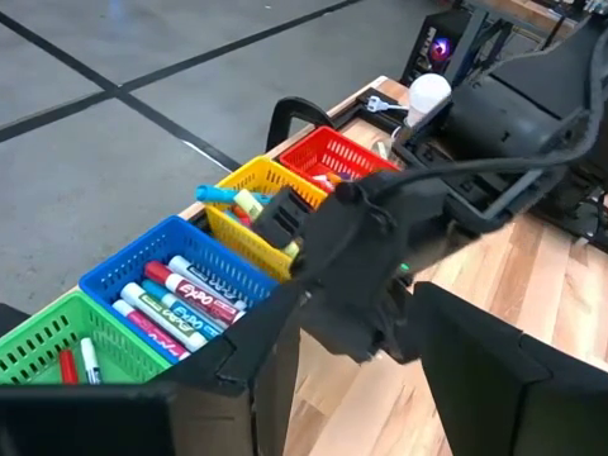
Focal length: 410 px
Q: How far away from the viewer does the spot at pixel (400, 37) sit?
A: Roughly 3254 mm.
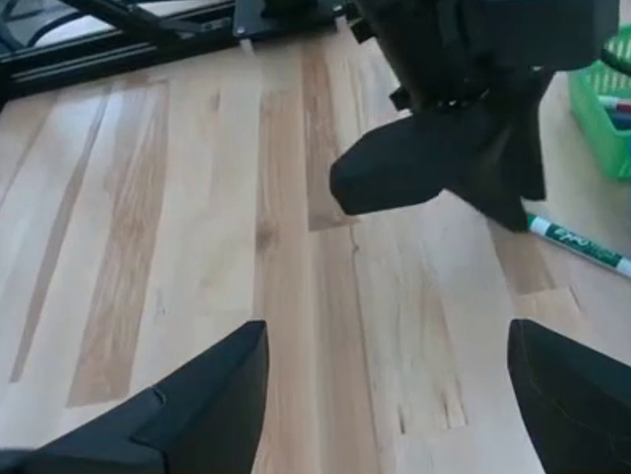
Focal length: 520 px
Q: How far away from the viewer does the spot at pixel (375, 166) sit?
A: Roughly 225 mm.
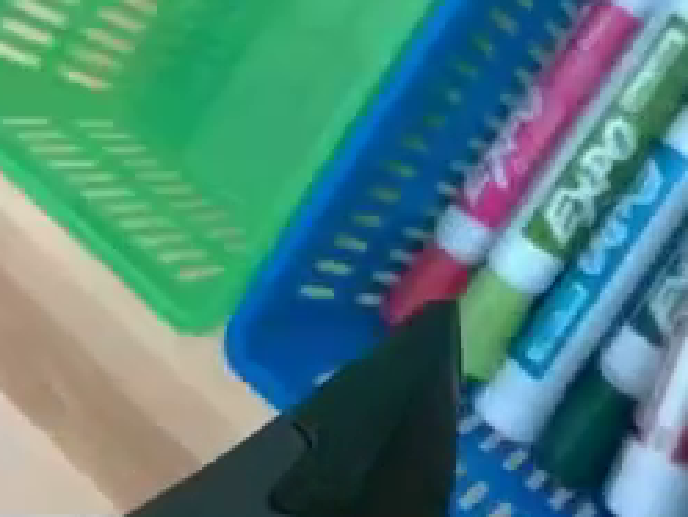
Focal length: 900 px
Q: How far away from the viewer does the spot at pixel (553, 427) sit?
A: Roughly 214 mm.
